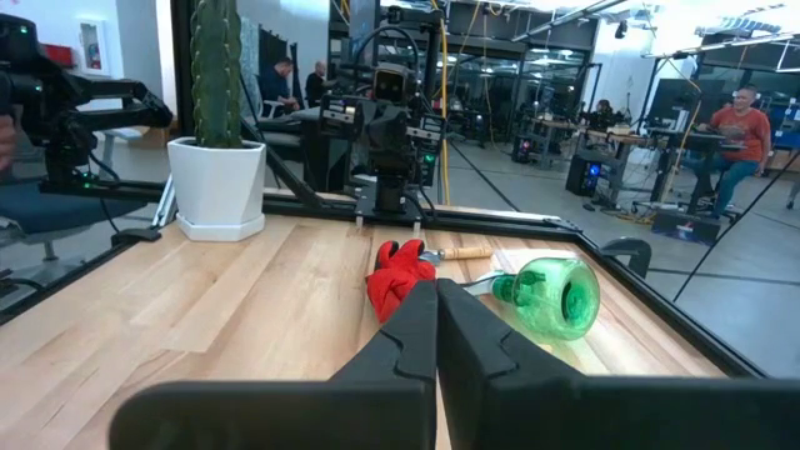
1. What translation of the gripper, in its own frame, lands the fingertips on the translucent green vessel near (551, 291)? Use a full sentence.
Measured from the fingertips in gripper coordinates, the translucent green vessel near (551, 291) lies 15.1 centimetres right, 15.5 centimetres down and 27.5 centimetres forward.
